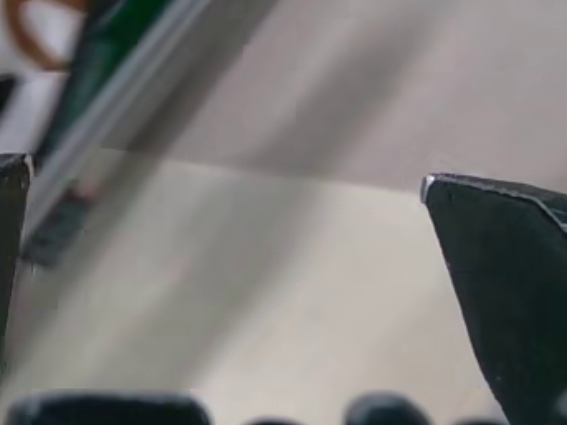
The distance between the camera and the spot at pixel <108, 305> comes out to 394 mm.
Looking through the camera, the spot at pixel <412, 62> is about 397 mm away.
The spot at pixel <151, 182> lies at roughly 455 mm from the camera.
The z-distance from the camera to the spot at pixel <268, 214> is 374 mm.
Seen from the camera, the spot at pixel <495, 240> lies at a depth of 92 mm.
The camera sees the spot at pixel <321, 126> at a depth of 401 mm.
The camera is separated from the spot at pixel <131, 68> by 442 mm.
